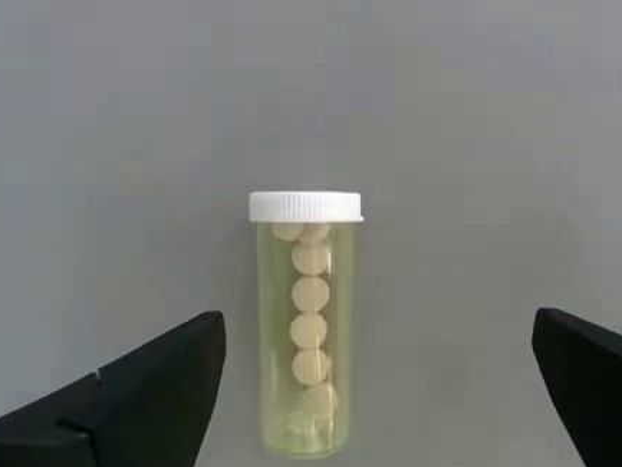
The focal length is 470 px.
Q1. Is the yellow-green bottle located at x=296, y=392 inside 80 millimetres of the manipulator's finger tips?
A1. Yes.

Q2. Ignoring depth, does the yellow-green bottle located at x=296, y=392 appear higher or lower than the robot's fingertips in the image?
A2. The yellow-green bottle located at x=296, y=392 is lower in the image.

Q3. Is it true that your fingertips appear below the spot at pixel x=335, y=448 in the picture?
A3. No.

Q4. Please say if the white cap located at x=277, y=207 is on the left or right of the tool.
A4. Left, as far as I can tell.

